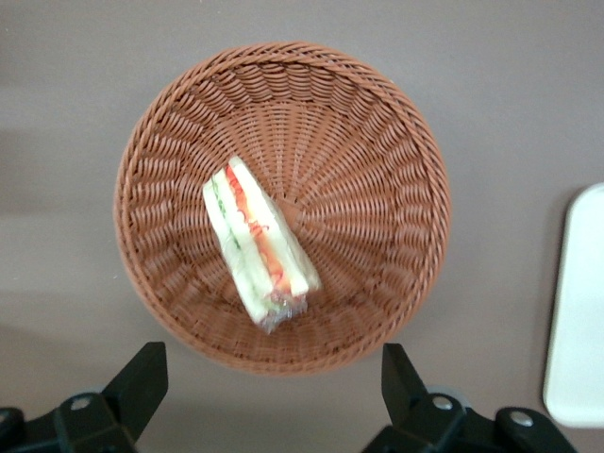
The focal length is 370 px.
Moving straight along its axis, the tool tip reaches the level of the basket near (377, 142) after 20 cm.
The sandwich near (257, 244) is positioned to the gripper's left.
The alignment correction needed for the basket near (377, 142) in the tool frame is 8 cm right and 10 cm up.
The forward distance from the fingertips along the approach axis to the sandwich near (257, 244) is 12 cm.
